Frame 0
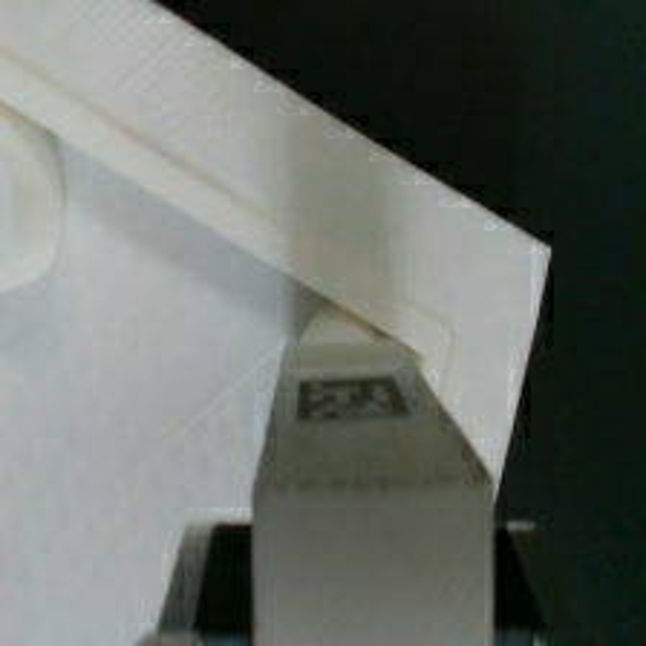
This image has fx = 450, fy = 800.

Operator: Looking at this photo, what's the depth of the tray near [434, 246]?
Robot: 12.4 cm or so.
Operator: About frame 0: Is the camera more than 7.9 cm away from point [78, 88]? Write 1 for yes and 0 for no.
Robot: 1
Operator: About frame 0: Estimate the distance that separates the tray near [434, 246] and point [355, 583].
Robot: approx 7.3 cm
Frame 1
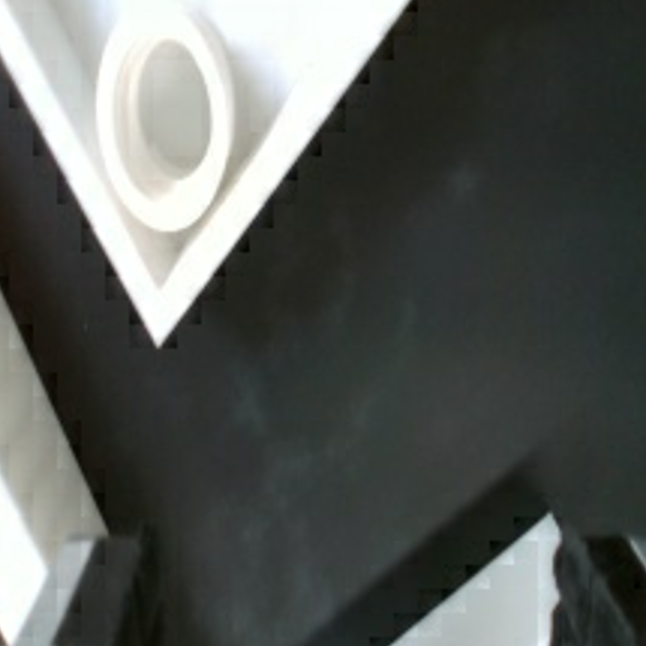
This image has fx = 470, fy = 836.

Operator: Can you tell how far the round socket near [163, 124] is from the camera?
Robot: Close to 14.8 cm.
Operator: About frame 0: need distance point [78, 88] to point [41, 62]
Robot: Estimated: 1.1 cm.
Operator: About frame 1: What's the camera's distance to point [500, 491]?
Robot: Around 18.5 cm.
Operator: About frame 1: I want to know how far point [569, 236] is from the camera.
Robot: About 16.8 cm from the camera.
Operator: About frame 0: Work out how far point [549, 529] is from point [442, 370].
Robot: Around 6.4 cm, point to point.
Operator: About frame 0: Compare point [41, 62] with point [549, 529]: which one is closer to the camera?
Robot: I'd say point [41, 62].
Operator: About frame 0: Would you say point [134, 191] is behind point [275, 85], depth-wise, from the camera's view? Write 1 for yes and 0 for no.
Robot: 1
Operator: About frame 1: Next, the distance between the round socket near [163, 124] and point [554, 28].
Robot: roughly 12.7 cm
